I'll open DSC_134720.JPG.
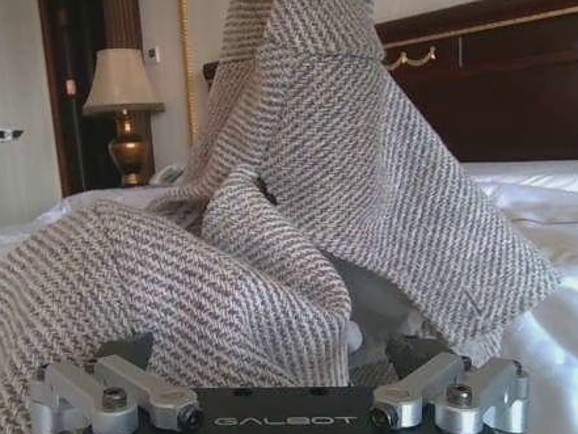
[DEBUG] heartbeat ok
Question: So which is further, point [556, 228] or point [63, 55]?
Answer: point [63, 55]

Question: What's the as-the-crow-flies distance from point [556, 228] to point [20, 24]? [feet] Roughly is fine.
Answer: 12

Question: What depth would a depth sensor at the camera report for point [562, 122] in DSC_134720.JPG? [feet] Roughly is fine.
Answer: 5

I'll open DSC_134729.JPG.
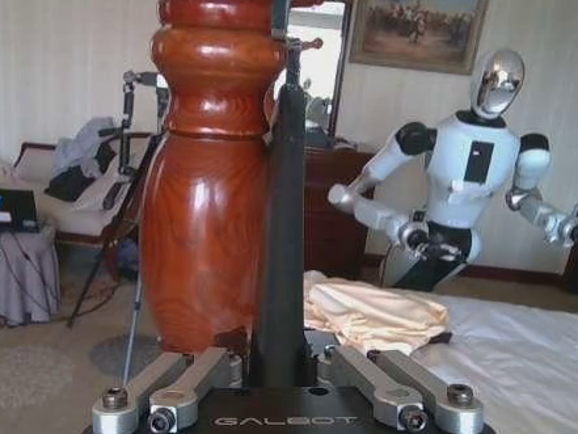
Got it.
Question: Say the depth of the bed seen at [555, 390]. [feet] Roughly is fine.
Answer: 4

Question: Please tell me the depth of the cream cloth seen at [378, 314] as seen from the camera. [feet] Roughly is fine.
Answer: 5

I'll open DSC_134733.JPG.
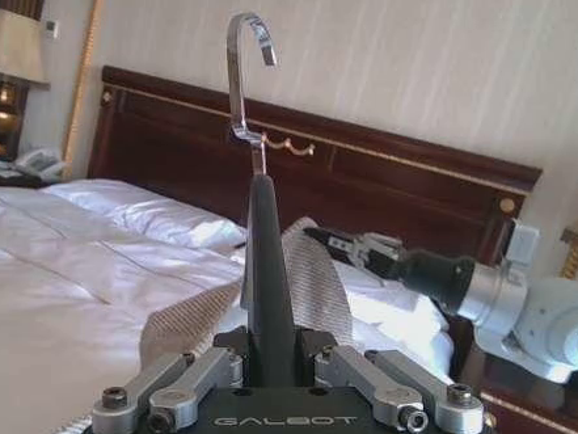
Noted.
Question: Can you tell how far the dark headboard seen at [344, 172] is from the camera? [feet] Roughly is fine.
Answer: 7

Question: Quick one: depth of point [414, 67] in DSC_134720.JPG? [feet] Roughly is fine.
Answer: 6

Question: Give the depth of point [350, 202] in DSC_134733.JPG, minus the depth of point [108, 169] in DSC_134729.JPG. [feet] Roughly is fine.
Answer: -3

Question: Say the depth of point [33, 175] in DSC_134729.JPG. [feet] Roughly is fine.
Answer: 11

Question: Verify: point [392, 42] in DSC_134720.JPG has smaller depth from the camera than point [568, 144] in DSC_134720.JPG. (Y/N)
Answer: N

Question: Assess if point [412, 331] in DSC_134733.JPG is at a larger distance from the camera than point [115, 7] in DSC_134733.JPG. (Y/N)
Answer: N

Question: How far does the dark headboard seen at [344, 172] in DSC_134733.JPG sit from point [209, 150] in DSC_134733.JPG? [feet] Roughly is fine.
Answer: 2

